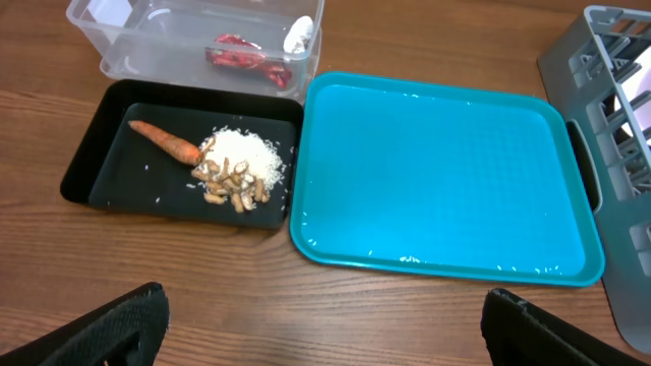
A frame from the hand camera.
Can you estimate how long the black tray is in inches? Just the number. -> 10.5
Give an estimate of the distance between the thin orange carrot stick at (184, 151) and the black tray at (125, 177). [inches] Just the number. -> 3.3
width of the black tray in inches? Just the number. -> 7.0
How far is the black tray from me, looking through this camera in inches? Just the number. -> 16.8
